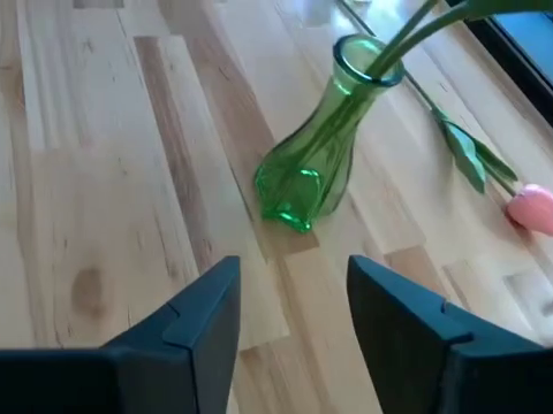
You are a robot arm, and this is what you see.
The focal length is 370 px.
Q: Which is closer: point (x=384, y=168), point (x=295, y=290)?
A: point (x=295, y=290)
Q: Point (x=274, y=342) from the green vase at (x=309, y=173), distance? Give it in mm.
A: 106
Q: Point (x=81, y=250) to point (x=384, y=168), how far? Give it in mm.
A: 241
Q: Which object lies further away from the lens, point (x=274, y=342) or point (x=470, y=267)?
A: point (x=470, y=267)
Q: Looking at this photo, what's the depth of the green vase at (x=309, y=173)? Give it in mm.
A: 233
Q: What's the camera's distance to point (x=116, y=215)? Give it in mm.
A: 242
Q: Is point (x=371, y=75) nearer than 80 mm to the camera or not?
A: No.
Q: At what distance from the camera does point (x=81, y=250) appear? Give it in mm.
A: 225
